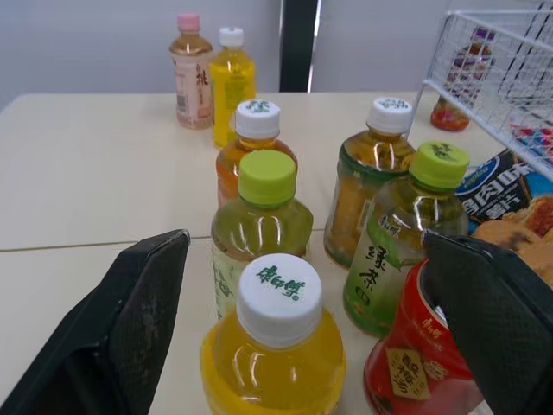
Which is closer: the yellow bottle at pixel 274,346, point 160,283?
point 160,283
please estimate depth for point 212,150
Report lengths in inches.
19.2 in
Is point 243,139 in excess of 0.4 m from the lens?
nope
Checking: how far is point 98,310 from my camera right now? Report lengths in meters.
0.061 m
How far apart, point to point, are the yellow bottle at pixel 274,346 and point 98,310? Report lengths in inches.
2.9 in
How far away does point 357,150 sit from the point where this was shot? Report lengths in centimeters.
26.7 cm
